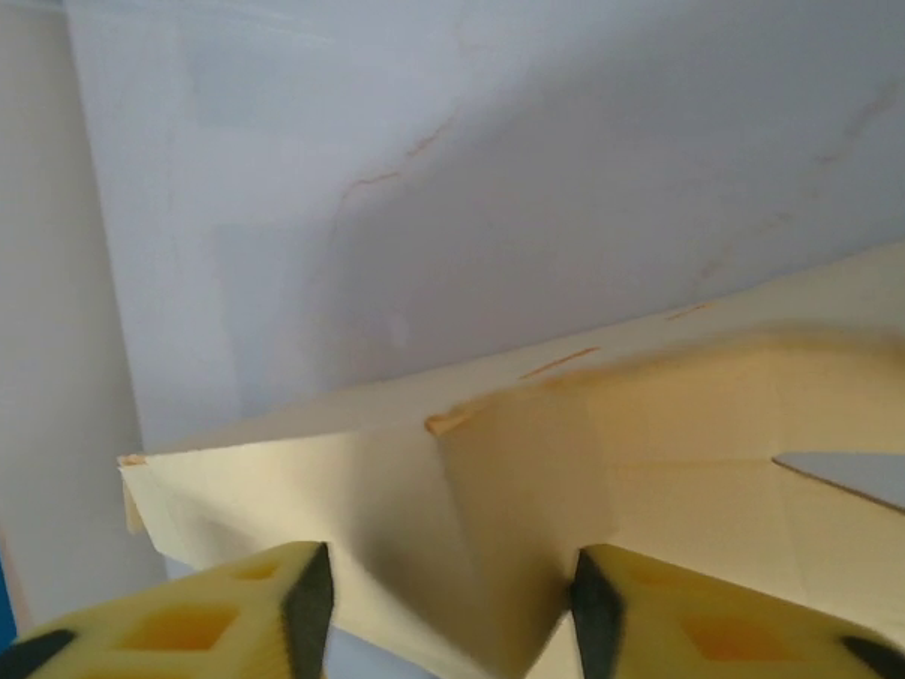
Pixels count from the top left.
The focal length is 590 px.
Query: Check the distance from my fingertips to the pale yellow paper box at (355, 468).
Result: Approx. 0.9 in
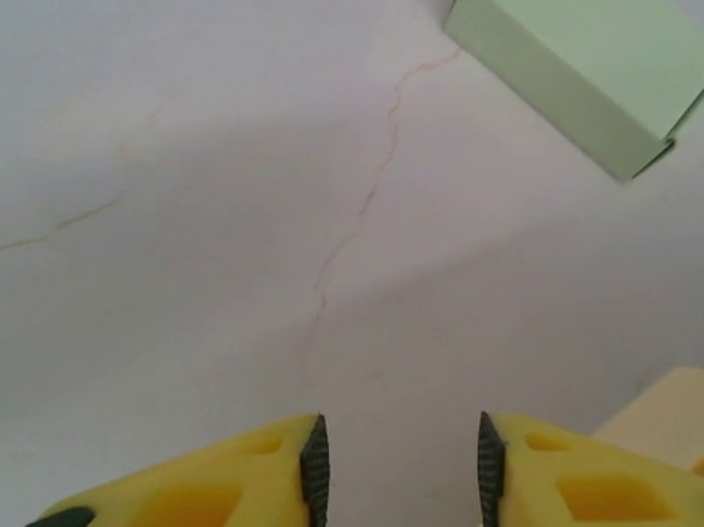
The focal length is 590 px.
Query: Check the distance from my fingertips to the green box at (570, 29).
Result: Approx. 11.8 in
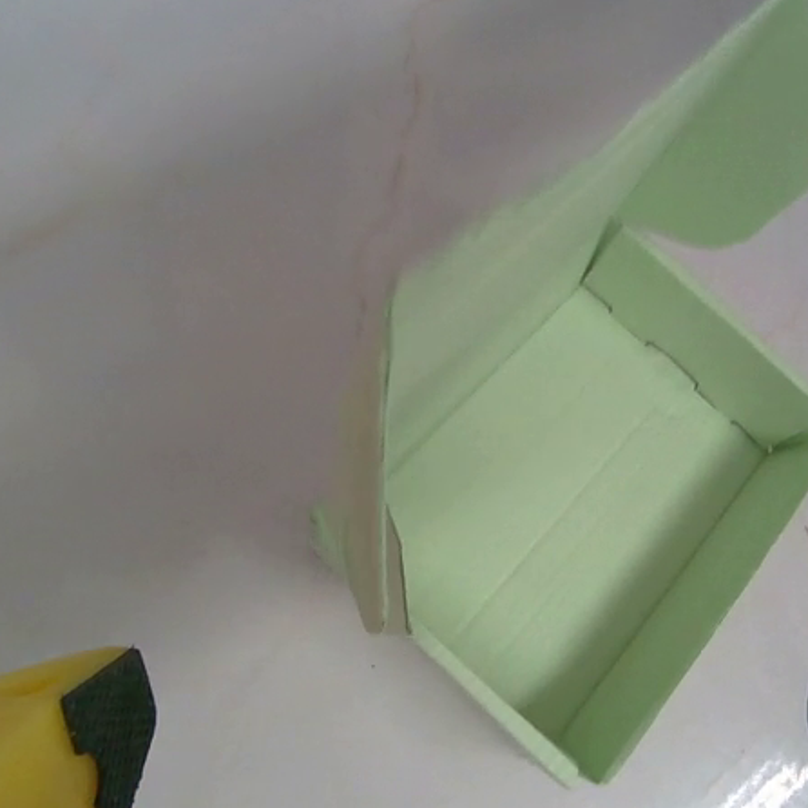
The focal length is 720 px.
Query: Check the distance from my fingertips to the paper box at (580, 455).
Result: Approx. 6.7 in
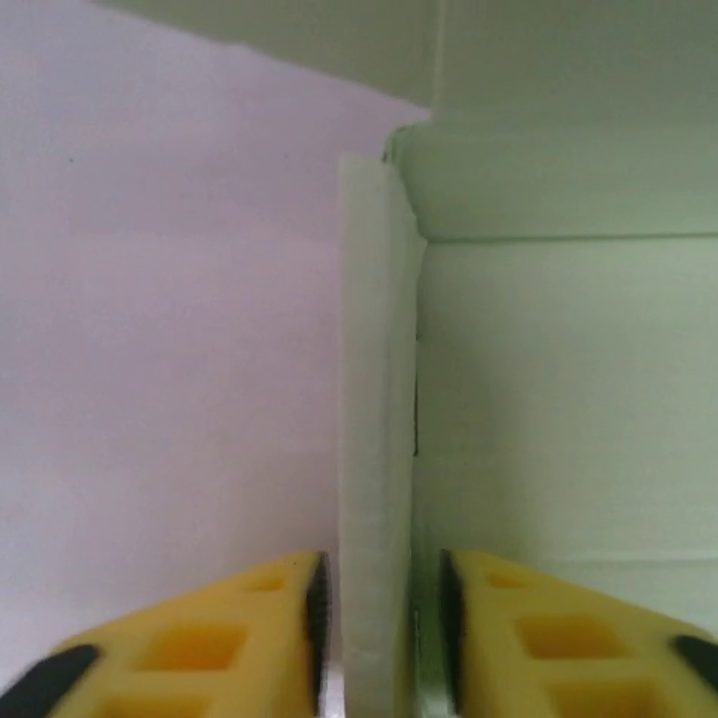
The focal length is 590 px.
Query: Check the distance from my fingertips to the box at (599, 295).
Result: Approx. 2.2 in
